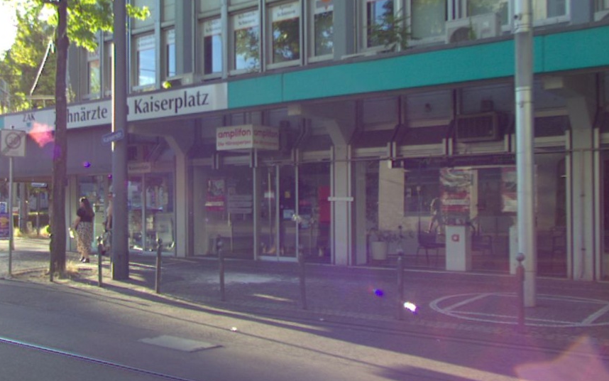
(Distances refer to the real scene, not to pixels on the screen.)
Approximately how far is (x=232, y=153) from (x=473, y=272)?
5.45 metres

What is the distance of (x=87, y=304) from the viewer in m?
12.7

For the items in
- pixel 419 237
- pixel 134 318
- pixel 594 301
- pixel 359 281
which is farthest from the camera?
pixel 419 237

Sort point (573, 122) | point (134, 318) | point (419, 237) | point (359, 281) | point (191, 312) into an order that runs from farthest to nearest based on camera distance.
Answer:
1. point (419, 237)
2. point (359, 281)
3. point (573, 122)
4. point (191, 312)
5. point (134, 318)

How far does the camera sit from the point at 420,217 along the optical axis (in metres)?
20.4

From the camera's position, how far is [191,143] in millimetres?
18532

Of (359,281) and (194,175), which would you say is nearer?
(359,281)

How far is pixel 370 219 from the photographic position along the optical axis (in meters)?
16.5

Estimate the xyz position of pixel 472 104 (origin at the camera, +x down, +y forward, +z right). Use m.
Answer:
(-1.67, 15.07, 3.25)

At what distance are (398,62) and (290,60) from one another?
18.8 feet

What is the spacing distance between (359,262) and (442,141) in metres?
3.08

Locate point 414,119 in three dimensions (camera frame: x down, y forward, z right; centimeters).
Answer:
(-145, 1565, 223)

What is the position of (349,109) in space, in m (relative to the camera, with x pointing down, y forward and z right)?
(-1.43, 13.32, 0.77)

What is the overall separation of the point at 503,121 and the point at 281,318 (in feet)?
20.8

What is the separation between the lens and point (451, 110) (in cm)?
1519

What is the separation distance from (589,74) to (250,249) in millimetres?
10843

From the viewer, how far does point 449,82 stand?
12289 mm

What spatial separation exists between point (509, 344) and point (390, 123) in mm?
7359

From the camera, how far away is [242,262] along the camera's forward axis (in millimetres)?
20301

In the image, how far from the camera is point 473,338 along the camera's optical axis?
958 centimetres

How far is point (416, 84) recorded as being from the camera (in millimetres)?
12589

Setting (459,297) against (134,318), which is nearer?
(134,318)

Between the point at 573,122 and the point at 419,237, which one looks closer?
the point at 573,122
